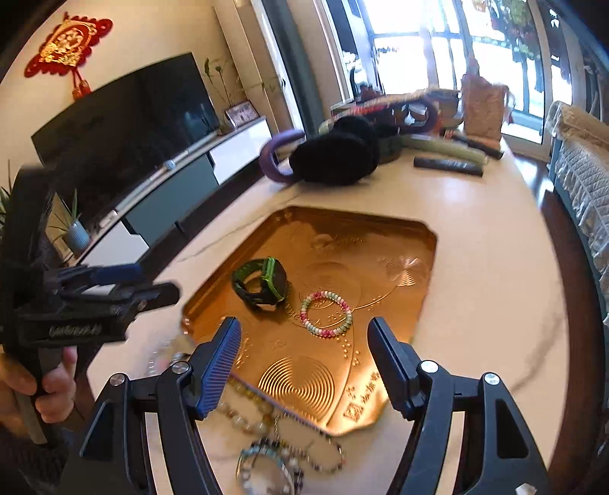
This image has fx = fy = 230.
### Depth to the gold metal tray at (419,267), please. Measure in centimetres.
24.1 cm

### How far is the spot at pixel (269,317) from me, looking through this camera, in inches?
9.8 in

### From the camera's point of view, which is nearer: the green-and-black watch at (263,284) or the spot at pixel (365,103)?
the green-and-black watch at (263,284)

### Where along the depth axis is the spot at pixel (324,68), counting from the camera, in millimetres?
1508 mm

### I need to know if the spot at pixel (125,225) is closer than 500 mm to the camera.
no

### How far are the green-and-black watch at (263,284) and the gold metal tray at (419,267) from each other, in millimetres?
173 mm

